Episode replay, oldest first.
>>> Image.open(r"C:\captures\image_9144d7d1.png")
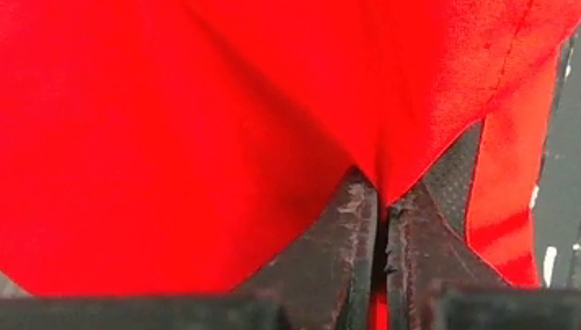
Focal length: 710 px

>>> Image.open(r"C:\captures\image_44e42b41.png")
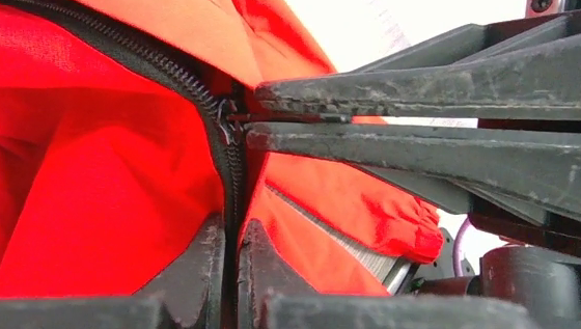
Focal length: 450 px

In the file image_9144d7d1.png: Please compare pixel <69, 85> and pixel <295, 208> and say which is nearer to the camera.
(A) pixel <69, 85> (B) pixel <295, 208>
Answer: (B) pixel <295, 208>
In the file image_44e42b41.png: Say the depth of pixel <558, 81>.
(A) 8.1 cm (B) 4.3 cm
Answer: (A) 8.1 cm
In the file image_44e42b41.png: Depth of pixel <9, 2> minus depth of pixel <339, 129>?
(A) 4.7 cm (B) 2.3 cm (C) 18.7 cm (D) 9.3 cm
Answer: (B) 2.3 cm
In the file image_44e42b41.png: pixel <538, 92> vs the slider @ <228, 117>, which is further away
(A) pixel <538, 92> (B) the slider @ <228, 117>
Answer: (B) the slider @ <228, 117>
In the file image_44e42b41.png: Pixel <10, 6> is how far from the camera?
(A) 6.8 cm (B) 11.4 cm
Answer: (B) 11.4 cm
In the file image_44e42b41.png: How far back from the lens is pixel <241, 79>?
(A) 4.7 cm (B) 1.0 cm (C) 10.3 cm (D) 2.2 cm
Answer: (C) 10.3 cm
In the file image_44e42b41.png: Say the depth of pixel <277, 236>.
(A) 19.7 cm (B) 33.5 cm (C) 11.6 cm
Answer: (B) 33.5 cm
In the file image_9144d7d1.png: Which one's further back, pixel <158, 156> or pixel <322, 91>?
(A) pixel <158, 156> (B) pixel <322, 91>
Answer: (A) pixel <158, 156>
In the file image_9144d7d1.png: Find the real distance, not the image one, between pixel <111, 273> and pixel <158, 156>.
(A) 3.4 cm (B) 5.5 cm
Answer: (A) 3.4 cm
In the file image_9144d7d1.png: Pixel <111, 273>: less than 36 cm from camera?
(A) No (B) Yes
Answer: (B) Yes
